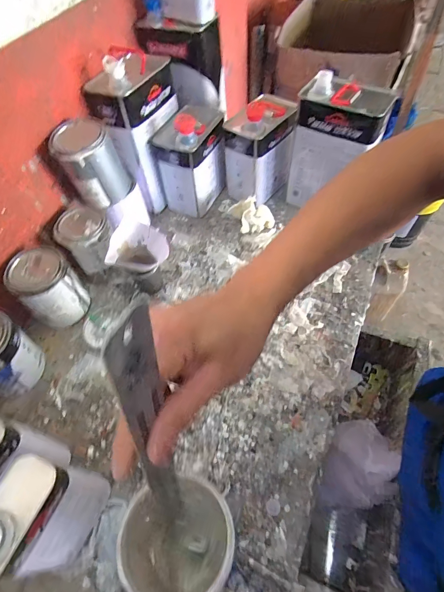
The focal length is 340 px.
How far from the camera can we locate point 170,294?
721 millimetres

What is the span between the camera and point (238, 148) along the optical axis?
0.779m

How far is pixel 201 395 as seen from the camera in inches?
8.29

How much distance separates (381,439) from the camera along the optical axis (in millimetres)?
552

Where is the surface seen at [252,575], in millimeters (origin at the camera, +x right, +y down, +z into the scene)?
(41, 374, 459)

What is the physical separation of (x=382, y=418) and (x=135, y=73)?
2.903ft

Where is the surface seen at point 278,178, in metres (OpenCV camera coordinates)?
(0.136, -0.284, 0.826)

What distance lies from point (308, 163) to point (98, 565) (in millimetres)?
813

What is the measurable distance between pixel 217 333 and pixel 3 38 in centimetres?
61.5

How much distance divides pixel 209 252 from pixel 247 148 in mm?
247

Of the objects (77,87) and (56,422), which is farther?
(77,87)

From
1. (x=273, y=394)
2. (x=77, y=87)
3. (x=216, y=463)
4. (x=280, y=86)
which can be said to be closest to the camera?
(x=216, y=463)

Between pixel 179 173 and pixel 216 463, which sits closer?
pixel 216 463

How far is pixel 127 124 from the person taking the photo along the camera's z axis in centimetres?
68.7

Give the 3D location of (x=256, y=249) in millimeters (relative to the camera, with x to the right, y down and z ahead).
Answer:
(78, -106, 773)

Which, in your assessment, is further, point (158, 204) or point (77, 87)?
point (158, 204)

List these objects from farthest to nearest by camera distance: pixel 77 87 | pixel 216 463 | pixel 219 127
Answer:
pixel 219 127
pixel 77 87
pixel 216 463

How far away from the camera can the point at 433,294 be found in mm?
1628

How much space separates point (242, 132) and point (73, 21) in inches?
14.31

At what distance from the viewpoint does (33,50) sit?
572 millimetres

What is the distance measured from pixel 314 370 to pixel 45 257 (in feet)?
1.737

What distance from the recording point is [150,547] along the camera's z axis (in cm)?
34.7

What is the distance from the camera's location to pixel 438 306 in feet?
5.196
